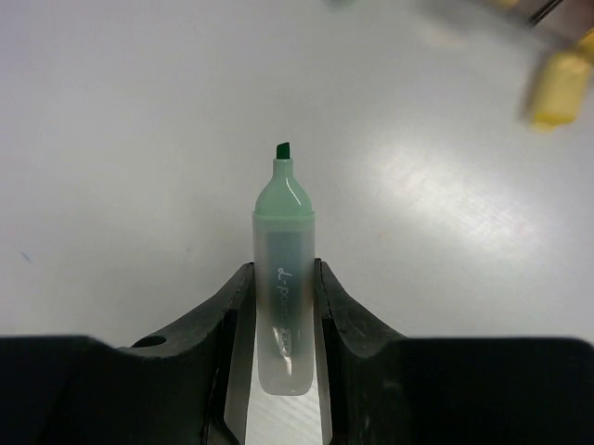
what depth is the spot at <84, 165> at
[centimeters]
about 22.4 cm
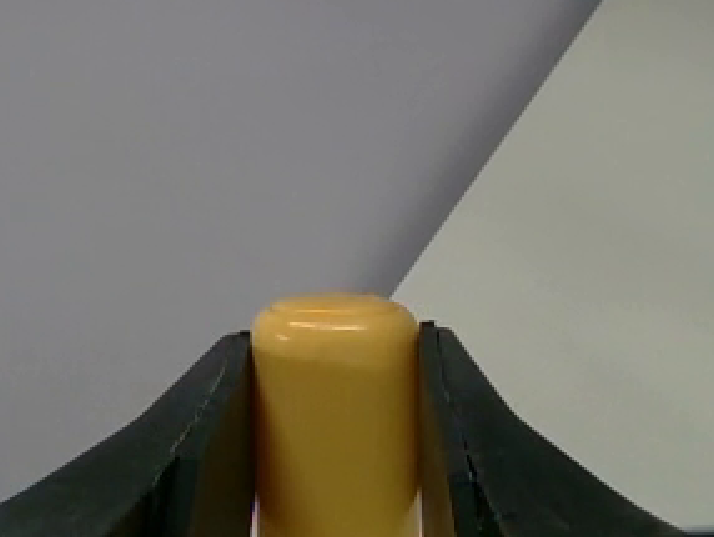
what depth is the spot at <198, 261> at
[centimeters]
about 59.6 cm
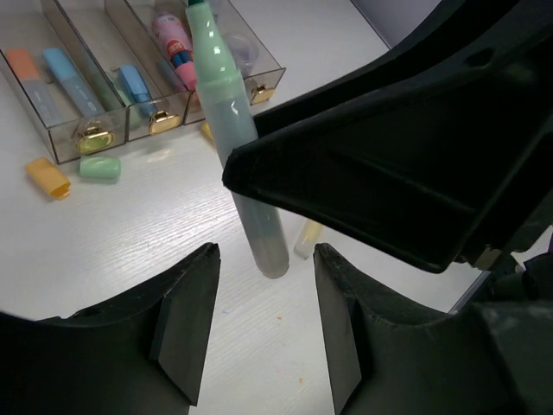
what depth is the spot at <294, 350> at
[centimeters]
about 37.9 cm
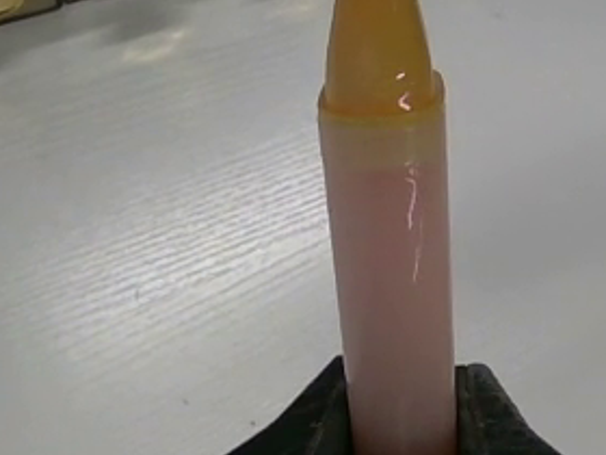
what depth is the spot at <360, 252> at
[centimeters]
about 9.6 cm
